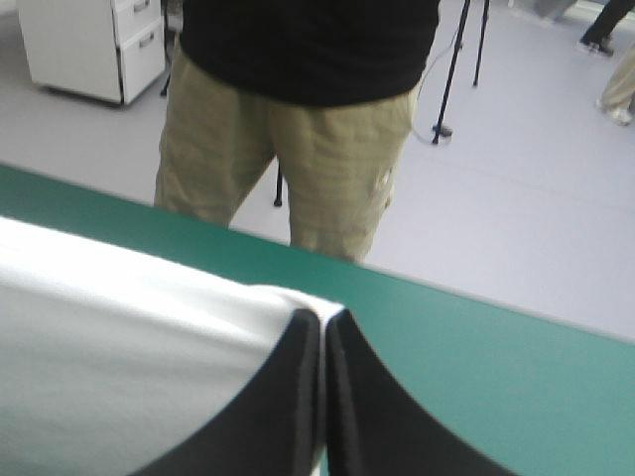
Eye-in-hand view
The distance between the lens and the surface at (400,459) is 0.062 m.
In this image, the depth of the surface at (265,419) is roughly 0.073 m.
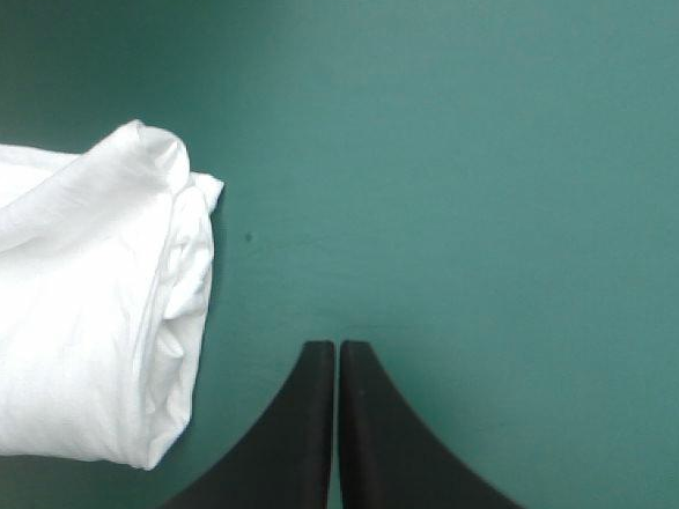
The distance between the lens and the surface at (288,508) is 0.065 m.
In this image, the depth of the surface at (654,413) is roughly 0.267 m.
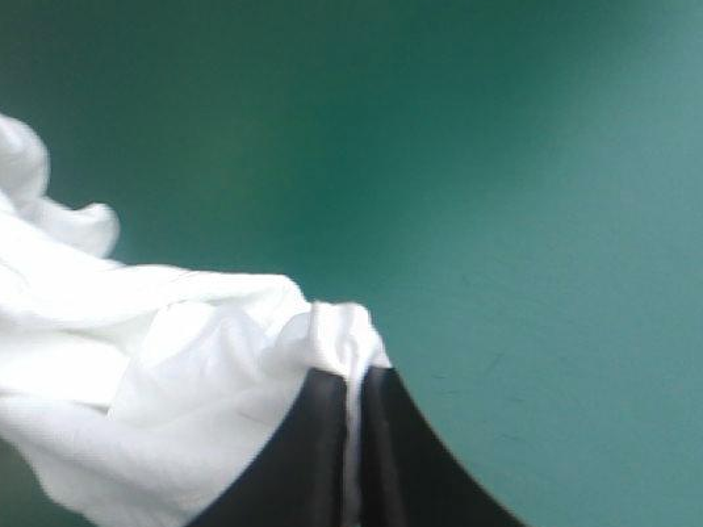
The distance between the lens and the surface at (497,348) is 0.400 m.
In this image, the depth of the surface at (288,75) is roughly 0.526 m.
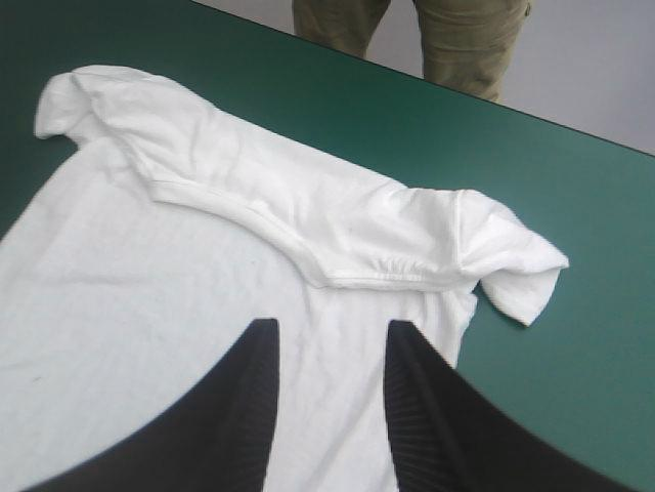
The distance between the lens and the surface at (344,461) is 0.390 m.
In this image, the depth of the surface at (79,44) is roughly 0.614 m.
